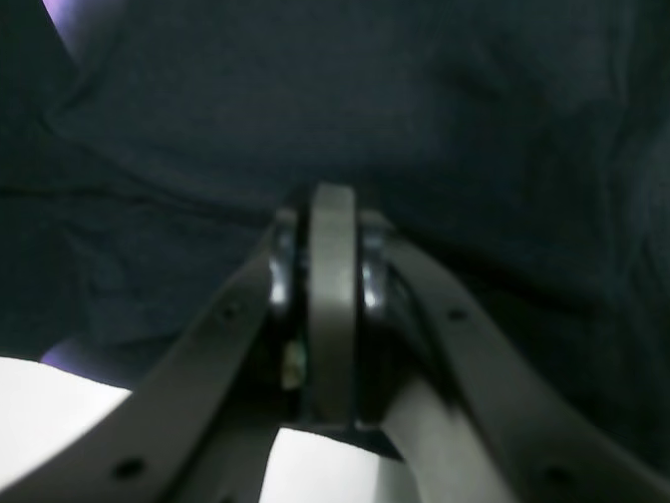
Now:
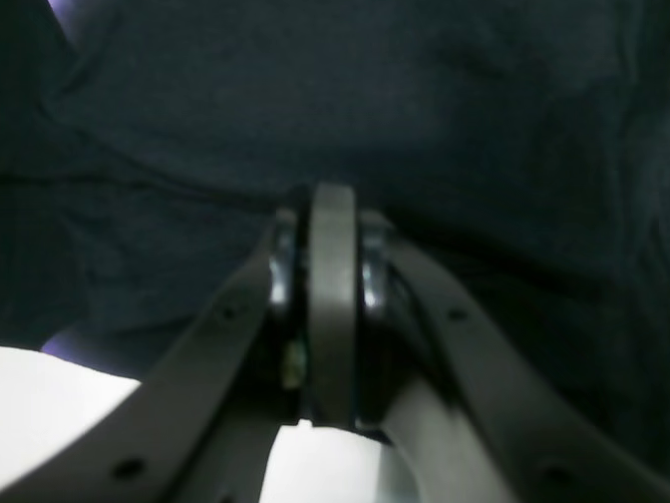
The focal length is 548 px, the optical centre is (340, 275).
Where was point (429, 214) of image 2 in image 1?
[425, 227]
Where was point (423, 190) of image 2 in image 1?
[419, 203]
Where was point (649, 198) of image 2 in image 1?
[641, 213]
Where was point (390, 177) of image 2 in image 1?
[387, 190]
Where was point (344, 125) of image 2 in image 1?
[342, 139]
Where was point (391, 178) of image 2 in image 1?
[388, 191]
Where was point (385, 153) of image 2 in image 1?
[382, 167]
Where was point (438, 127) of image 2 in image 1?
[434, 141]
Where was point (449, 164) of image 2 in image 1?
[445, 178]
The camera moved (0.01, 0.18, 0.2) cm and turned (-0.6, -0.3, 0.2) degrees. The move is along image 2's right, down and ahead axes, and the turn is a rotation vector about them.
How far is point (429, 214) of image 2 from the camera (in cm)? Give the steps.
Match in image 1: (425, 227)
Lens distortion: small
Without the rotation = (425, 227) rotated by (0.6, 0.3, -0.2) degrees = (428, 221)
Disparity in y = 221 − 214 = 7 px, too small to triangulate
Depth by eye ≈ 15.7 cm
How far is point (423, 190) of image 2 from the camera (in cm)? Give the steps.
Match in image 1: (419, 203)
Lens distortion: small
Without the rotation = (419, 203) rotated by (0.6, 0.3, -0.2) degrees = (422, 197)
Disparity in y = 197 − 190 = 7 px, too small to triangulate
Depth by eye ≈ 15.9 cm
